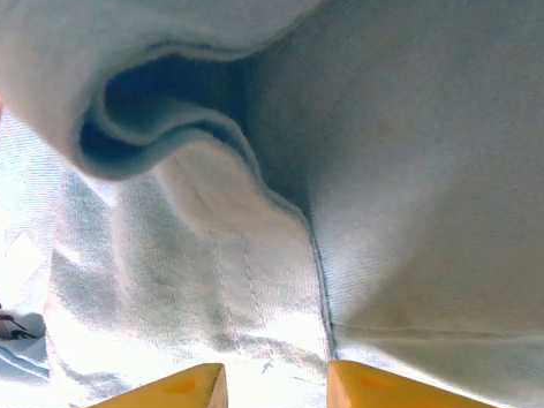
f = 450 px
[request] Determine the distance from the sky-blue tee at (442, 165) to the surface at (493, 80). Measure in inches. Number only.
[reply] 0.6
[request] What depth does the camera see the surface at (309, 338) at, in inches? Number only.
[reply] 3.9
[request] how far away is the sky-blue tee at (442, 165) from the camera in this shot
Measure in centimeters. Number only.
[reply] 6.9
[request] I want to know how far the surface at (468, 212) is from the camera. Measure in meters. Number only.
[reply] 0.072
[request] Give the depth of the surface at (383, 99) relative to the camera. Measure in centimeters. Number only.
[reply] 6.6
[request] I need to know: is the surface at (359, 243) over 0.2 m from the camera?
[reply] no
